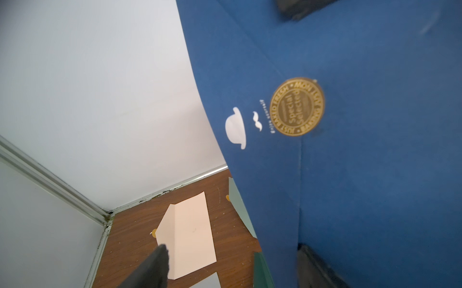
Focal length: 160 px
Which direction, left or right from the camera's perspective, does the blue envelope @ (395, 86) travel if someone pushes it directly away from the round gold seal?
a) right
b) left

a) right

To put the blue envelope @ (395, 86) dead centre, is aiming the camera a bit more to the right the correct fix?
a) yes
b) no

a) yes

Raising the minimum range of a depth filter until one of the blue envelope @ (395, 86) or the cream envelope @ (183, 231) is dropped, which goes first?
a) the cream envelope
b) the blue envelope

b) the blue envelope

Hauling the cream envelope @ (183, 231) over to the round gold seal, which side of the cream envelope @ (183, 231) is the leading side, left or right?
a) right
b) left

a) right

